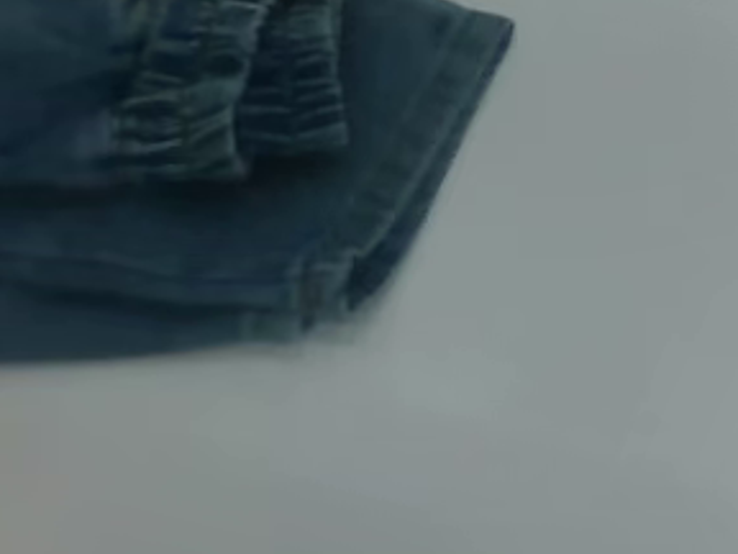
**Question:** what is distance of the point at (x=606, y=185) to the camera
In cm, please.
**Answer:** About 59.1 cm

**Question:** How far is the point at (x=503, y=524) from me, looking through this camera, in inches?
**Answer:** About 19.5 in

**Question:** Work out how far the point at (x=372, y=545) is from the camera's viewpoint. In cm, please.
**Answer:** About 49.2 cm

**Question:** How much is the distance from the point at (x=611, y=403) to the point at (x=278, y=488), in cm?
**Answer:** About 11.6 cm

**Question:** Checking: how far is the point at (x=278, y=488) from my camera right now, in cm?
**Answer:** About 50.5 cm

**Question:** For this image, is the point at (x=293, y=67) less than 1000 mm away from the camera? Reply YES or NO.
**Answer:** YES

